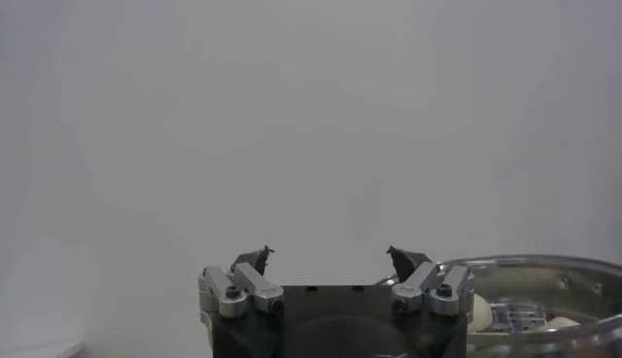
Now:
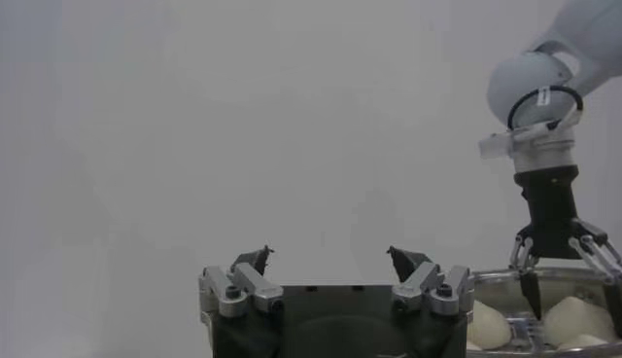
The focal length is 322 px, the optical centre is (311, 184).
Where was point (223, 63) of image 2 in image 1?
[213, 47]
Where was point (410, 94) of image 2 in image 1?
[402, 83]
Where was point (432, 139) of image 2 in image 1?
[423, 128]
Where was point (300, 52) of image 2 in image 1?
[293, 36]
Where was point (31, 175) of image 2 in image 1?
[16, 158]
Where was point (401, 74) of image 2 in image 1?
[394, 62]
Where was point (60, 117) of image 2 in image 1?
[45, 98]
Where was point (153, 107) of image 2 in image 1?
[141, 90]
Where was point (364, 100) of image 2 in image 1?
[357, 87]
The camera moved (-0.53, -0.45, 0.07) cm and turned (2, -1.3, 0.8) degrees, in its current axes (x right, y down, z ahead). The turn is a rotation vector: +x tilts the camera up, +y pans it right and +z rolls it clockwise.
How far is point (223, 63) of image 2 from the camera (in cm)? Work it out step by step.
Match in image 1: (213, 47)
Lens distortion: small
Corrected for the turn = (213, 47) rotated by (-2, 1.3, -0.8) degrees = (220, 62)
Shift in x = 220 - 223 = -3 px, too small to triangulate
Estimated depth ~ 71.9 cm
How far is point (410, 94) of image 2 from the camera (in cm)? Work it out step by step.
Match in image 1: (402, 83)
Lens distortion: small
Corrected for the turn = (402, 83) rotated by (-2, 1.3, -0.8) degrees = (408, 93)
Shift in x = 408 - 410 = -2 px, too small to triangulate
Estimated depth ~ 73.5 cm
